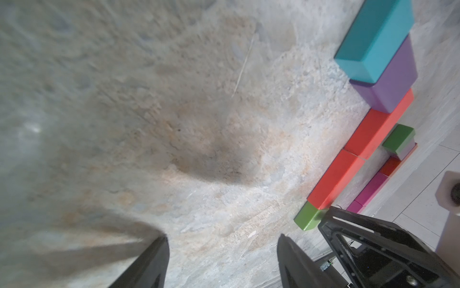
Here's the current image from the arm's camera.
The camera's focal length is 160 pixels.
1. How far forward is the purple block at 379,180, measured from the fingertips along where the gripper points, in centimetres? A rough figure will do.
16
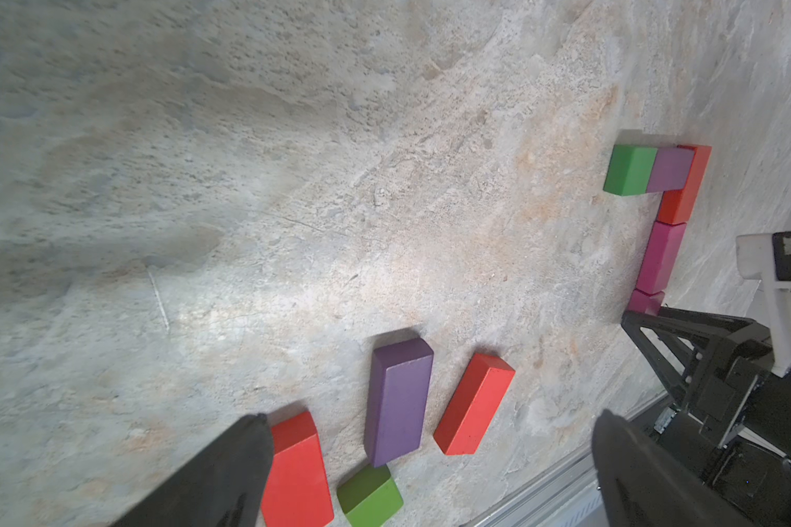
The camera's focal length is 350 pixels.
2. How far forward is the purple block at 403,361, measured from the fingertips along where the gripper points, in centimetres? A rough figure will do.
6
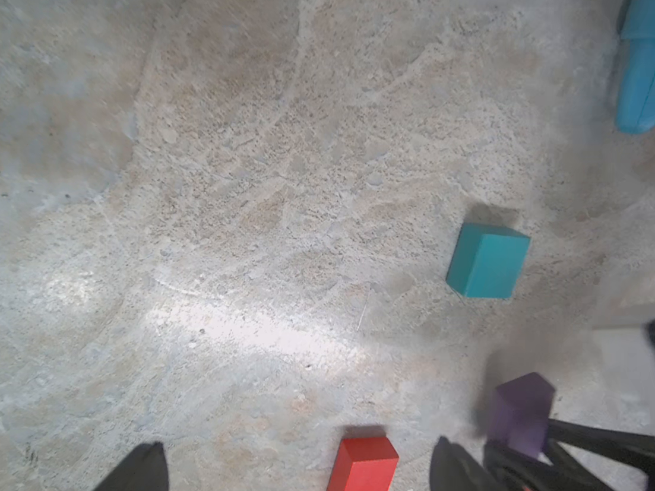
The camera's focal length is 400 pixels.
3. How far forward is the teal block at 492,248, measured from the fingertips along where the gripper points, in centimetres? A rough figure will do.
9
